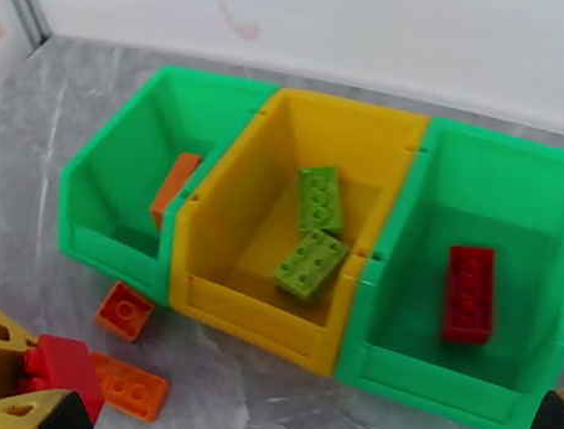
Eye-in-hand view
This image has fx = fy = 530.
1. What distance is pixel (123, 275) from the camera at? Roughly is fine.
0.36 meters
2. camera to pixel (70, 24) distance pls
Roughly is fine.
0.72 meters
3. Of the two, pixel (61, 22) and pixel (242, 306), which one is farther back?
pixel (61, 22)
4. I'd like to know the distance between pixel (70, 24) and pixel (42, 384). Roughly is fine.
0.70 meters
